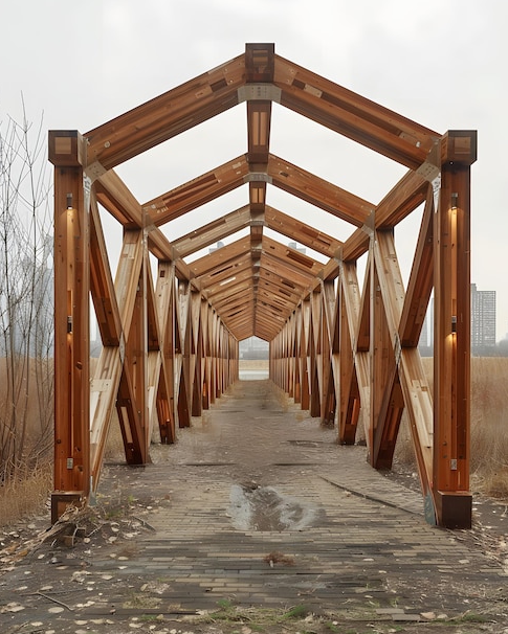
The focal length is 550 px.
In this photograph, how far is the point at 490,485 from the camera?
18.2 ft

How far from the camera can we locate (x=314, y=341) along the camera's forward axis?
42.5 ft

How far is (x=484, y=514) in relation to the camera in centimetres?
491

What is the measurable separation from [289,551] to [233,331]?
25.1 meters

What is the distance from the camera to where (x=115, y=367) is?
579cm

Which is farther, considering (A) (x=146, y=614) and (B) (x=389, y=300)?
(B) (x=389, y=300)

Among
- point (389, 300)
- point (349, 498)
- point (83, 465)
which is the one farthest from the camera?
point (389, 300)

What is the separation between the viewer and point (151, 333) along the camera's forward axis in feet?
27.3

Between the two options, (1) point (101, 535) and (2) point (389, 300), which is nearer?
(1) point (101, 535)

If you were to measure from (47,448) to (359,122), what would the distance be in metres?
4.94

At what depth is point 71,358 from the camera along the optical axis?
15.2 feet

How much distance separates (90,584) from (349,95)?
15.1 feet

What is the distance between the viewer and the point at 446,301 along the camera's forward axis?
15.0 feet

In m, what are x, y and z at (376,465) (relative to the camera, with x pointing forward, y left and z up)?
(6.97, -1.56, -1.89)

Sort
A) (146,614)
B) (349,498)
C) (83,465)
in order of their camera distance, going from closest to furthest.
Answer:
(146,614), (83,465), (349,498)

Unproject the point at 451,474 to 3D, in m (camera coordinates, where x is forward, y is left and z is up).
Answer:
(4.50, -1.63, -1.30)

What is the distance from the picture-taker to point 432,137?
15.8 ft

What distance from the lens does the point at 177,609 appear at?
299 centimetres

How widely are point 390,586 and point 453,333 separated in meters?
2.14

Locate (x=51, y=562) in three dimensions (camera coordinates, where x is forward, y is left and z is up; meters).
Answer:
(3.70, 1.36, -1.66)

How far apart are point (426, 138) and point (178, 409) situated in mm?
8136

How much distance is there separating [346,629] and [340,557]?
974 mm

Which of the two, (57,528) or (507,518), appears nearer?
(57,528)
